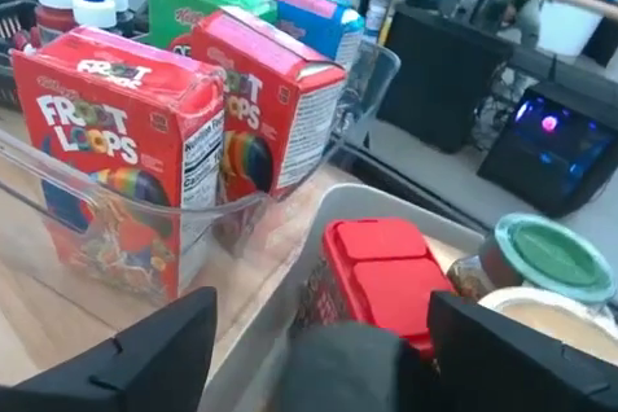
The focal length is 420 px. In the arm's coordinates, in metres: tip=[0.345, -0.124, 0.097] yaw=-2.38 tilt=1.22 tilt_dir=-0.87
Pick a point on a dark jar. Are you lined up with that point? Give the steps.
Dark jar: pixel (349, 393)
Going straight down, the gripper lands at: (328, 316)
Error right in the image ≈ 0.003 m
Error up in the image ≈ -0.023 m
Image right, in the arm's axes = (cos(yaw), sin(yaw)) = (cos(-2.38), sin(-2.38)) = (-0.724, -0.690)
Image up, in the arm's axes = (-sin(yaw), cos(yaw)) = (0.690, -0.724)
Move = error right × image right + error up × image up = 0.003 × (-0.724, -0.690) + (-0.023) × (0.690, -0.724) = (-0.018, 0.015) m
Goal = tip + move = (0.345, -0.124) + (-0.018, 0.015) = (0.327, -0.109) m
Length of the move = √((-0.018)² + 0.015²) = 0.023 m
Lined up (within 0.02 m)? 0.023 ≥ 0.02, so no
